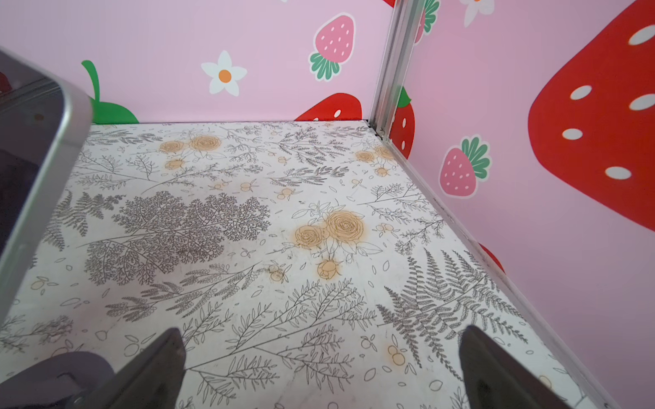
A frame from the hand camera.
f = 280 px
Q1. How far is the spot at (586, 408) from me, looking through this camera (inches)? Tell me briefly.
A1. Looking through the camera, the spot at (586, 408) is about 8.2 in away.

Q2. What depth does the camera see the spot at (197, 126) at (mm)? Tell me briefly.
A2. The camera is separated from the spot at (197, 126) by 401 mm.

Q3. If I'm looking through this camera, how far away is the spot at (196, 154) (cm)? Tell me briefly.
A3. The spot at (196, 154) sits 35.4 cm from the camera.

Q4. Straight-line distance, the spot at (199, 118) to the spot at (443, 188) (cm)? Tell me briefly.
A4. Straight-line distance, the spot at (199, 118) to the spot at (443, 188): 39.6 cm.

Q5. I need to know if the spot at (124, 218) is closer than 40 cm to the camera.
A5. yes

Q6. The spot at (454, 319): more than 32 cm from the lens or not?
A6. no

